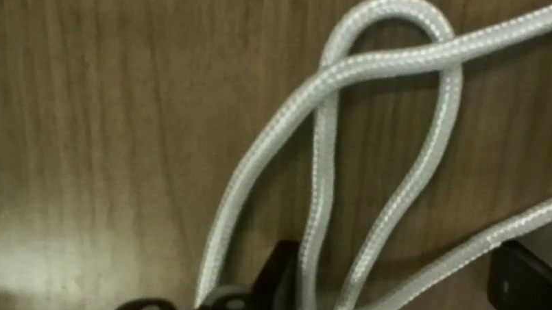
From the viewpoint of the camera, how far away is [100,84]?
0.472 feet

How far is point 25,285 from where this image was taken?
0.534 feet

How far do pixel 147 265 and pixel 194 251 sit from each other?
0.052 ft

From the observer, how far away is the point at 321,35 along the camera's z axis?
0.140 meters

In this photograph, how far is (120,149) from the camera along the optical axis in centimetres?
14.9

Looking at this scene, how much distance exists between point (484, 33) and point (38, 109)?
0.407 feet

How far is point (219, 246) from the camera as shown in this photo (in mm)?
156

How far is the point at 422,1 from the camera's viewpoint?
0.440 feet

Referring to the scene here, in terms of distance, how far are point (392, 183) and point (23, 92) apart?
0.356ft

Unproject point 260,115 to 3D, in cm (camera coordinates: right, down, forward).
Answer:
(-0.4, -1.1, 14.6)

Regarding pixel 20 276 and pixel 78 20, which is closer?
pixel 78 20

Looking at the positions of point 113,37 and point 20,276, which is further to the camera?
point 20,276

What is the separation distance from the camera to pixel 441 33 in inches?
5.36

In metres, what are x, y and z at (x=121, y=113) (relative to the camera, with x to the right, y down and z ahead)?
(-0.044, -0.012, 0.146)

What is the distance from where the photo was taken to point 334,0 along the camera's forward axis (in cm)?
13.7

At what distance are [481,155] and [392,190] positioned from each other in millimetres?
28

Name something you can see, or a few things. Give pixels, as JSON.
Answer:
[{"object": "string", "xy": [334, 73]}]
